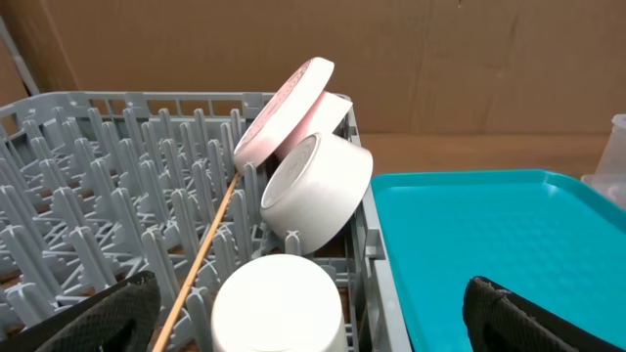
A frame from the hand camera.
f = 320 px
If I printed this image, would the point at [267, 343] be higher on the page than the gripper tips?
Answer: No
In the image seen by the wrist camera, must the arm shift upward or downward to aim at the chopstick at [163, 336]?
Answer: Down
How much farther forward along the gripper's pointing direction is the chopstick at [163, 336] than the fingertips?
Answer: 8.0 cm
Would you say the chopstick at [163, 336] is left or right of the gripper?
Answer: Left
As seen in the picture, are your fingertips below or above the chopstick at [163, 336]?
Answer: Above
